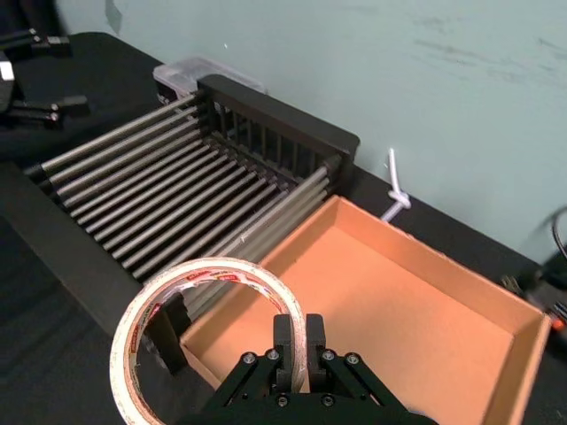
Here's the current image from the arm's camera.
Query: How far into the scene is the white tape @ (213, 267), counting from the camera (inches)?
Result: 7.5
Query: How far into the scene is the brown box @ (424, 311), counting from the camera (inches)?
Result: 12.1
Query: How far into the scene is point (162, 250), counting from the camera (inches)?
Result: 13.4
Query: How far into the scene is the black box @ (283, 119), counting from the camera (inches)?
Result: 14.1
